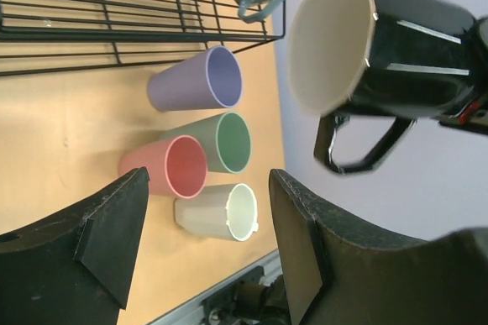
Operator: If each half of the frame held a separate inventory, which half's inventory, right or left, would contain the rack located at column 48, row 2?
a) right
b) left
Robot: b)
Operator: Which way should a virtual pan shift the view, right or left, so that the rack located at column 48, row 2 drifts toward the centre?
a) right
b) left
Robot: b)
